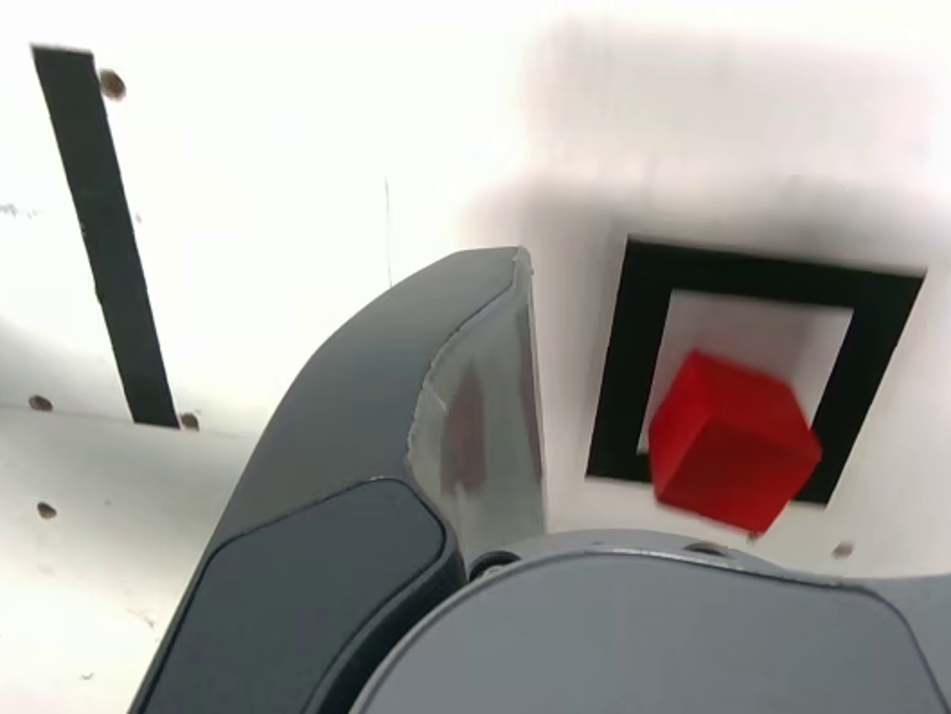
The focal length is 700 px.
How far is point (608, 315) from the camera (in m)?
0.245
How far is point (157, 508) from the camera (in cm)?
31.6
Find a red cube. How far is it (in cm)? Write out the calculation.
Pixel: (736, 448)
Opposite edges: (653, 417), (811, 471)
Size in pixels = √((811 − 653)² + (471 − 417)²) = 167 px
Physical size ≈ 5.7 cm
Distance from the camera = focal length × physical size / size in pixels = 700 × 5.7 / 167 = 23.9 cm
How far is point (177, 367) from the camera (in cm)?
27.4
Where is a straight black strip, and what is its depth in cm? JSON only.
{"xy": [69, 80], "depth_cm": 21.9}
